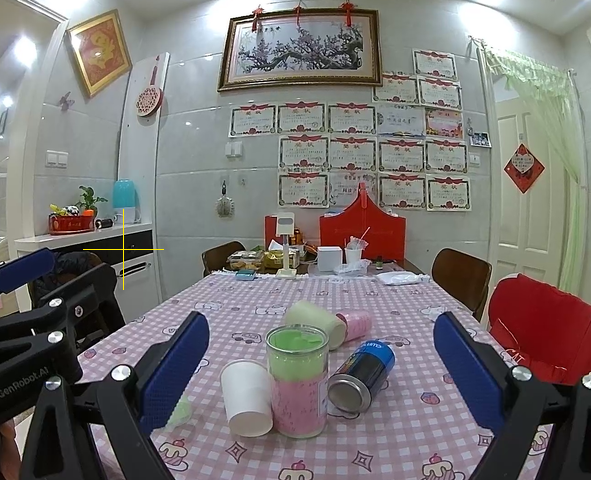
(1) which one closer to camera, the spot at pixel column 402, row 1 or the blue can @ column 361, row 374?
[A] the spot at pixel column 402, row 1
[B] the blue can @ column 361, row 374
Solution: [B] the blue can @ column 361, row 374
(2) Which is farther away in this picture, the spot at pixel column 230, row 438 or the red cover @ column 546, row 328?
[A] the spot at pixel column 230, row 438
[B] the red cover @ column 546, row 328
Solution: [B] the red cover @ column 546, row 328
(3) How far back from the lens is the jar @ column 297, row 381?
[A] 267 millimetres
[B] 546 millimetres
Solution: [A] 267 millimetres
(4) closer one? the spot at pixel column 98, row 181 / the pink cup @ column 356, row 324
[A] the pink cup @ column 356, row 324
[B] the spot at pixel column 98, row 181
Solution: [A] the pink cup @ column 356, row 324
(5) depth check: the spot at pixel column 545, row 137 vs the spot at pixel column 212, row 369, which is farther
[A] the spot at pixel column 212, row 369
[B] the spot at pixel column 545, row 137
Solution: [B] the spot at pixel column 545, row 137
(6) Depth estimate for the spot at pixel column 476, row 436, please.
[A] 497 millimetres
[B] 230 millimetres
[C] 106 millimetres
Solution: [B] 230 millimetres
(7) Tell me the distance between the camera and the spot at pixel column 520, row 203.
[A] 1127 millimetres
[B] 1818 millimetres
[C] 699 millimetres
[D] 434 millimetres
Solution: [B] 1818 millimetres
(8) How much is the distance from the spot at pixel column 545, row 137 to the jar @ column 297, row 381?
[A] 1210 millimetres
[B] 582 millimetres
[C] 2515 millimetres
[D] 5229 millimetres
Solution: [C] 2515 millimetres
